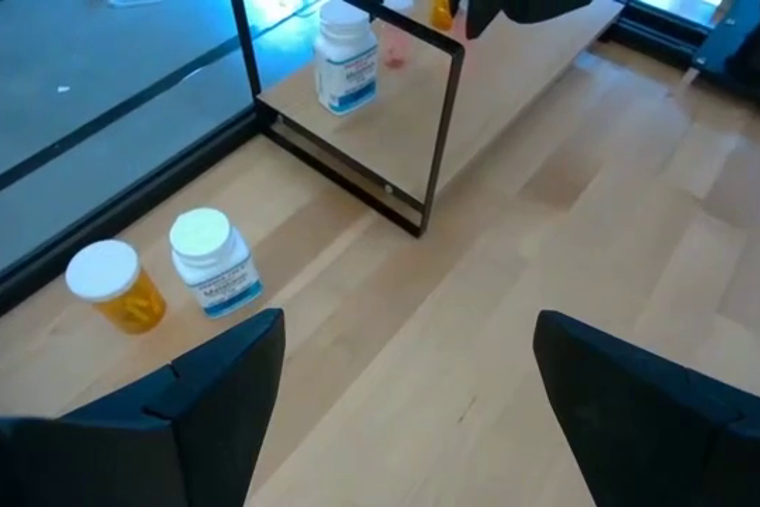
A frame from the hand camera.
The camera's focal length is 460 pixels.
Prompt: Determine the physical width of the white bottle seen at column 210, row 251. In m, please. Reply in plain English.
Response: The estimated width of the white bottle seen at column 210, row 251 is 0.047 m.

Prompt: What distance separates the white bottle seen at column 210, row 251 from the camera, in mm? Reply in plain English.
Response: The range from the camera to the white bottle seen at column 210, row 251 is 291 mm.

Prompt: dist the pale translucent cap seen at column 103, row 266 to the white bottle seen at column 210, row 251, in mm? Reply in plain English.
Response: The distance from the pale translucent cap seen at column 103, row 266 to the white bottle seen at column 210, row 251 is 75 mm.

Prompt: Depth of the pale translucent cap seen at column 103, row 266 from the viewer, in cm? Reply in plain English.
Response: The pale translucent cap seen at column 103, row 266 has a depth from the camera of 29.9 cm.

